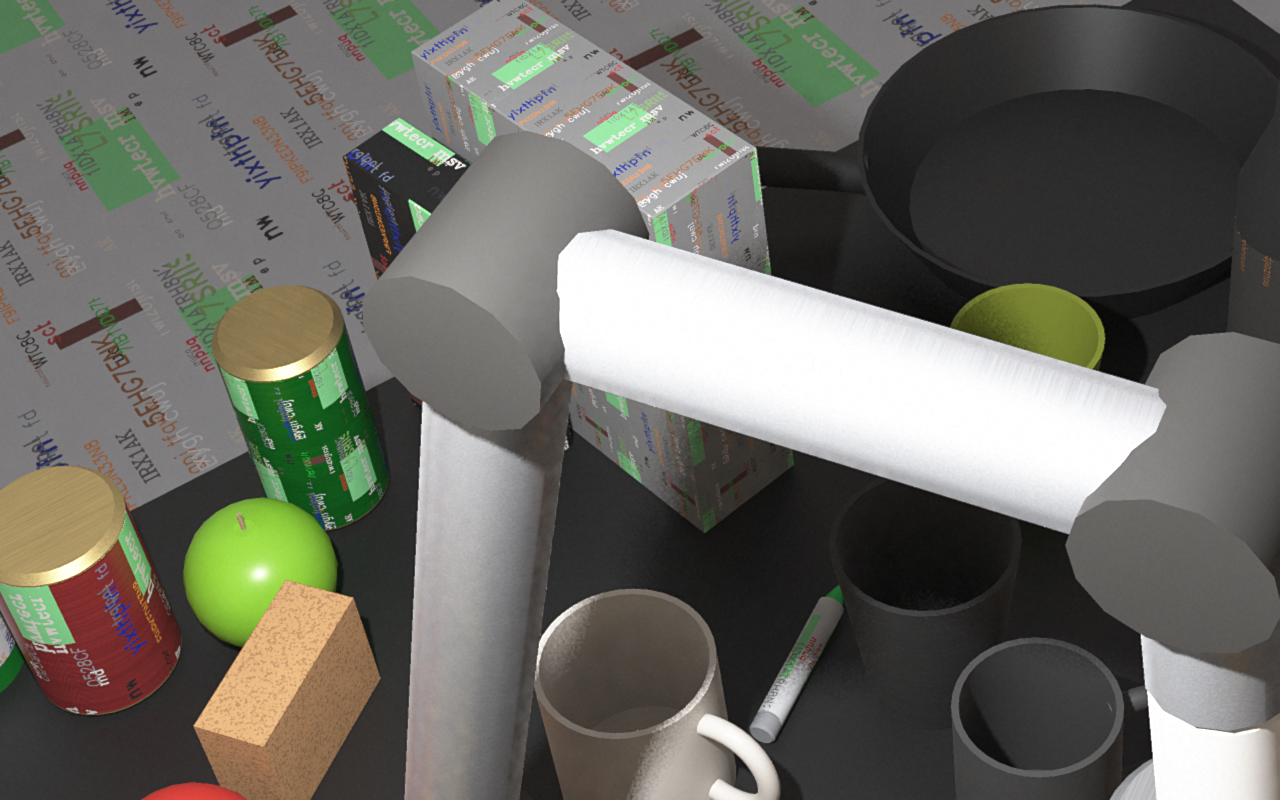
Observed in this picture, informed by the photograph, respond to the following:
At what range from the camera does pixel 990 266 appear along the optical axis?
1331 mm

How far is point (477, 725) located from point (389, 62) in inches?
82.92

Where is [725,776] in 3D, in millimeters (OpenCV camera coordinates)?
(39, 171, 1107)

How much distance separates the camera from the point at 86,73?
2.952m

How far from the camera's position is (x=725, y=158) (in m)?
1.094

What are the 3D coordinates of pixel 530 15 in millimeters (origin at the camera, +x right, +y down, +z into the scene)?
(-53, -187, 1183)

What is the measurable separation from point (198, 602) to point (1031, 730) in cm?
40.4

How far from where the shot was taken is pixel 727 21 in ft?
9.400

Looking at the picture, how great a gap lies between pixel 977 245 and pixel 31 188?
1.728m

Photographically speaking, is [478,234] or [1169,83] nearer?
[478,234]

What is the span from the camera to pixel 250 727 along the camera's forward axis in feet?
3.618

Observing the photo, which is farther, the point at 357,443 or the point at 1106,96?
the point at 1106,96

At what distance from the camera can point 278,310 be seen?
1205 mm

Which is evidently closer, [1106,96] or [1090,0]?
[1106,96]

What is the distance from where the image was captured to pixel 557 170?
0.686 meters

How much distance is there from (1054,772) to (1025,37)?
558 millimetres

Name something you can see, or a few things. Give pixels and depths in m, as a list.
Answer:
- pan (1059, 154): 1.385 m
- box (289, 696): 1.112 m

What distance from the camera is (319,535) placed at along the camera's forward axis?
1.195 meters
